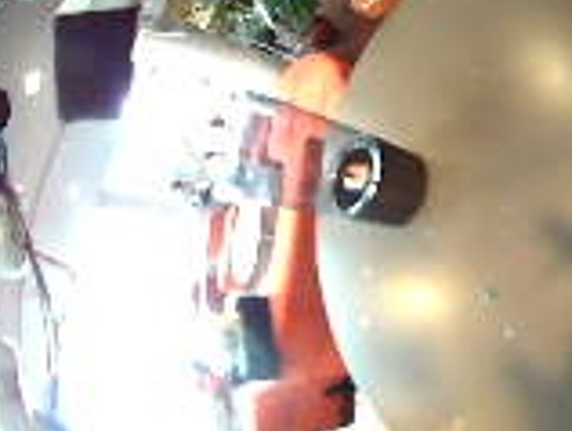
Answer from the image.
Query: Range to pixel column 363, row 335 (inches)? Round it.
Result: 16 inches
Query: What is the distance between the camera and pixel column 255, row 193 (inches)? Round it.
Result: 11 inches
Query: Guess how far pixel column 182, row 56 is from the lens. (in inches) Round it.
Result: 103 inches
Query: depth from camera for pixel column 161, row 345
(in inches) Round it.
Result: 155 inches
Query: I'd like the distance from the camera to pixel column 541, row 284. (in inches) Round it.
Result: 7 inches
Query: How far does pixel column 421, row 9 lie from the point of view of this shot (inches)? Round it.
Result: 16 inches
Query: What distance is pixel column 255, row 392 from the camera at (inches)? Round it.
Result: 50 inches
